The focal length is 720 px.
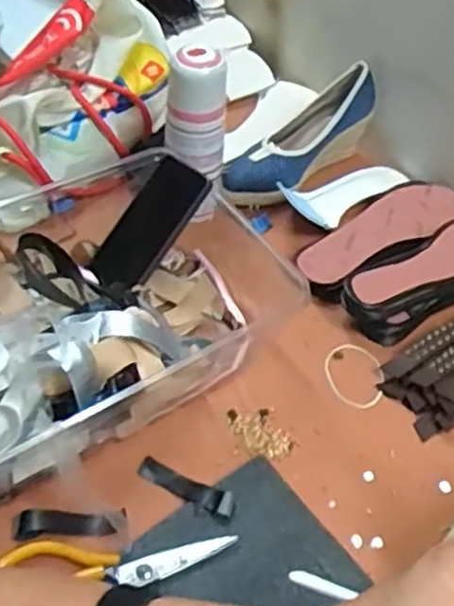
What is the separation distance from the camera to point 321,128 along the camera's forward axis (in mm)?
870

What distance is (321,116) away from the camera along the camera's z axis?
2.895 feet

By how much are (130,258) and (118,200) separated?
0.13m

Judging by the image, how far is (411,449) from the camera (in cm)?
67.6

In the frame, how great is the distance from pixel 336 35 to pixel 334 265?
1.207 ft

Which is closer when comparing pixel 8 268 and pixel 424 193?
pixel 8 268

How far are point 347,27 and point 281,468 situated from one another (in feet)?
1.97

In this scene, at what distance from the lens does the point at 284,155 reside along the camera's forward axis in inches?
33.50

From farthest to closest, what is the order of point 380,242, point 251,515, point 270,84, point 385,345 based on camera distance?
point 270,84 → point 380,242 → point 385,345 → point 251,515

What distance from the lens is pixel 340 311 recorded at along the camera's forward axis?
76.3cm

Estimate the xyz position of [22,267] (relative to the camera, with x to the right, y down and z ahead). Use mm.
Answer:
(-186, -33, 662)

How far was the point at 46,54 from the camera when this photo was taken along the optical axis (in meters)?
0.87

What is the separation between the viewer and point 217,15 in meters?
1.04

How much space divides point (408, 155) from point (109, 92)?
0.40 meters

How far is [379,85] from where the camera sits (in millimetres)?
955

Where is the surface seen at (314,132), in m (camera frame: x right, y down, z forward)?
(0.108, -0.212, 0.880)

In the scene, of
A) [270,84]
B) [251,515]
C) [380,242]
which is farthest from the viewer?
[270,84]

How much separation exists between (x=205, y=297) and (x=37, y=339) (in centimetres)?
19.5

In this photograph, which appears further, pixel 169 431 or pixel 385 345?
pixel 385 345

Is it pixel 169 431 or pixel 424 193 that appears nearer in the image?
pixel 169 431

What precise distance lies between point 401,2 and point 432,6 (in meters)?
0.04

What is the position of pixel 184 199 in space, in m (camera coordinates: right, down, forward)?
(-0.044, -0.109, 0.753)

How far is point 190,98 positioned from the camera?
2.398 feet
